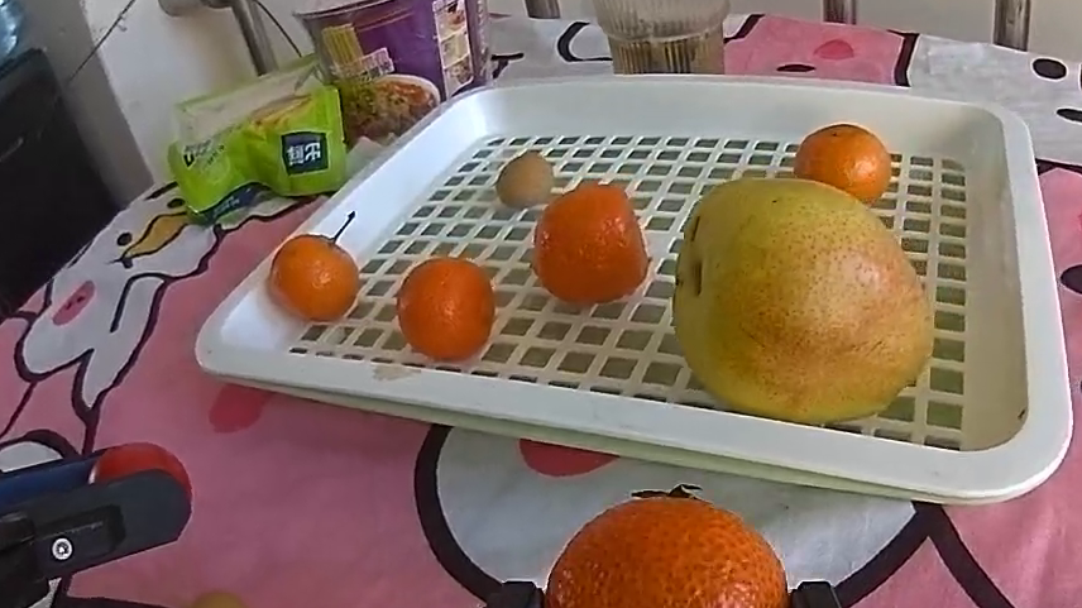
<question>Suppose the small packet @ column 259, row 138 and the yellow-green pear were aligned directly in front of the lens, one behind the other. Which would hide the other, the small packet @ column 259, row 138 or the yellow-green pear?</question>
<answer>The yellow-green pear</answer>
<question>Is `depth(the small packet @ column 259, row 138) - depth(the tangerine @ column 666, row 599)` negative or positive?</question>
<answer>Positive</answer>
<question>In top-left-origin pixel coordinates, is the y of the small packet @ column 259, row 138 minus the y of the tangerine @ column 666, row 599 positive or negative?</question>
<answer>Negative</answer>
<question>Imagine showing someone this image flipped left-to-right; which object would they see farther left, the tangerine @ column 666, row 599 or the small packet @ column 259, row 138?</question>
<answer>The tangerine</answer>
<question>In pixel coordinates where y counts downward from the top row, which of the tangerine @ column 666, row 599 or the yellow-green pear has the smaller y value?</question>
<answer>The yellow-green pear</answer>
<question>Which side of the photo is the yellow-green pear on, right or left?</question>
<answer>Right</answer>
